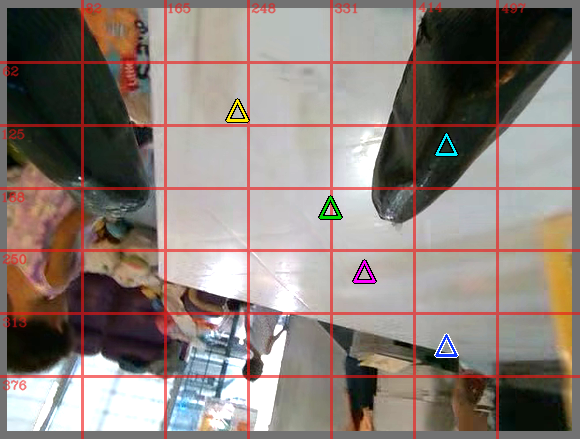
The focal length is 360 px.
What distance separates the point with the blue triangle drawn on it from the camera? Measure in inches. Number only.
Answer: 32.6
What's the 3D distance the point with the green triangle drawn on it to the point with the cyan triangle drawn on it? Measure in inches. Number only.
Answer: 10.4
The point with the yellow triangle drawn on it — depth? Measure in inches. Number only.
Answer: 9.4
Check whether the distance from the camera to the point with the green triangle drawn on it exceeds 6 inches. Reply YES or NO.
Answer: YES
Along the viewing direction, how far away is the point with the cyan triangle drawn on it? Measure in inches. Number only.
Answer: 2.6
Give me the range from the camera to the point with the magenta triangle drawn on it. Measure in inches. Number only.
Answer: 18.1
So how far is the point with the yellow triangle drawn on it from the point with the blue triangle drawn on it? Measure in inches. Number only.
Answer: 31.3
